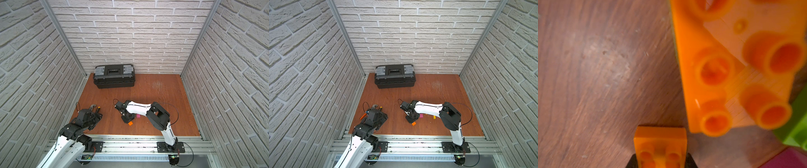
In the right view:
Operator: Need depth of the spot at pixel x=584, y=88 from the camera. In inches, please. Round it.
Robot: Approximately 3 in.
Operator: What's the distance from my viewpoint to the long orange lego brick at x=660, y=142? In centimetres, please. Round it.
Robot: Approximately 8 cm.
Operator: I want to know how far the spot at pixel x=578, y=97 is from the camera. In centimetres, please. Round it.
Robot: Approximately 7 cm.
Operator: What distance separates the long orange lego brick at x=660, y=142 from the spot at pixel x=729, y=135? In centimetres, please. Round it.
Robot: Approximately 5 cm.
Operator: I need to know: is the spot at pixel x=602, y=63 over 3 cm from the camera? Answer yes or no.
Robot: Yes.
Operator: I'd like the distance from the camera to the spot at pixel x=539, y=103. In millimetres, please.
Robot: Approximately 75 mm.
